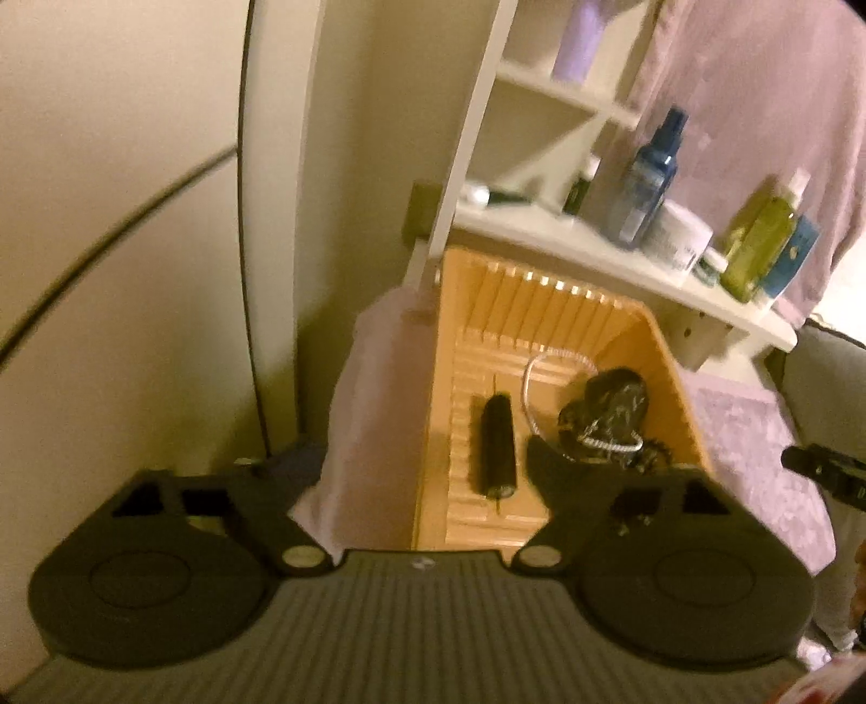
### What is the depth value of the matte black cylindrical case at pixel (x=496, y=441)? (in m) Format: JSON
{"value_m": 0.270}

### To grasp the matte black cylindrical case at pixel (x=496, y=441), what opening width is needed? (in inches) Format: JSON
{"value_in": 1.0}

